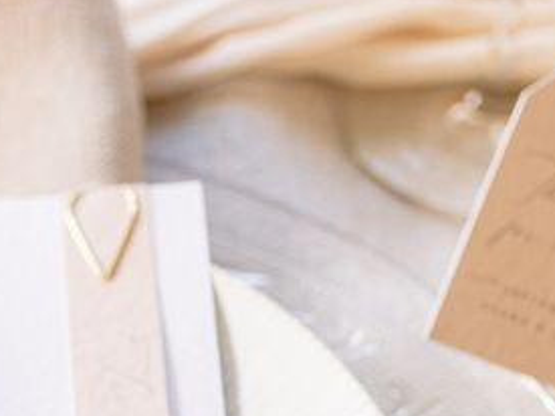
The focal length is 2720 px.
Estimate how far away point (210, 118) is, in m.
0.704
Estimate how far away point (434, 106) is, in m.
0.719
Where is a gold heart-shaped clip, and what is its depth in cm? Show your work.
Pixel: (85, 239)
Edge pixels: (97, 186), (105, 281)
Span in pixels = √((105 - 97)² + (281 - 186)²) = 95 px
True span ≈ 2.0 cm
Depth = focal length · true span / span in pixels = 2720 · 2.0 / 95 = 57.3 cm
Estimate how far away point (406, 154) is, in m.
0.703
